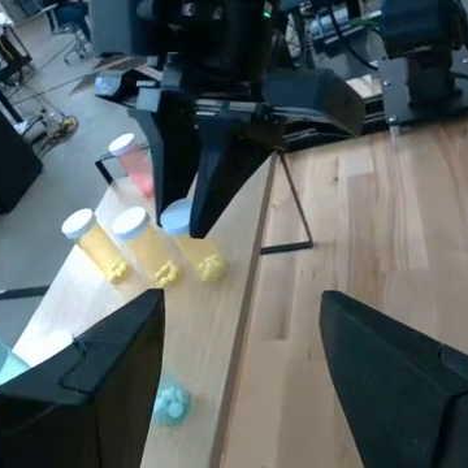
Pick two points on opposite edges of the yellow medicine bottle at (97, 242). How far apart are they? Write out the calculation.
Real size ≈ 6.6 cm
Edges: (72, 215), (128, 275)
Size in pixels = √((128 − 72)² + (275 − 215)²) = 82 px
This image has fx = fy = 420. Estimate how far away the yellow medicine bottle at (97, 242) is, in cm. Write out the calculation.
Distance from the camera = focal length × real size ÷ size in pixels = 420 × 6.6 ÷ 82 = 33.8 cm
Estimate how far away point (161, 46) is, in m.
0.236
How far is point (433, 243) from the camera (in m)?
0.422
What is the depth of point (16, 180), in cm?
314.0
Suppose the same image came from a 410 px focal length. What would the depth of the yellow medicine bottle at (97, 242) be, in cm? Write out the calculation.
Distance from the camera = focal length × real size ÷ size in pixels = 410 × 6.6 ÷ 82 = 33.0 cm
